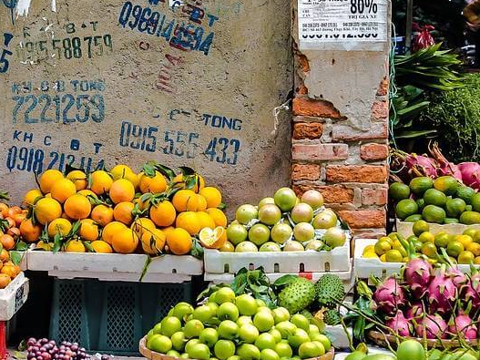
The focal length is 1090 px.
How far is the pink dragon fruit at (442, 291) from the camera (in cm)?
563.9
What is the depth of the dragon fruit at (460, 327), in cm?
552.7
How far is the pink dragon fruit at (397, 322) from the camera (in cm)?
555.1
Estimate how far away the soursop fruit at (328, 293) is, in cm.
591.4
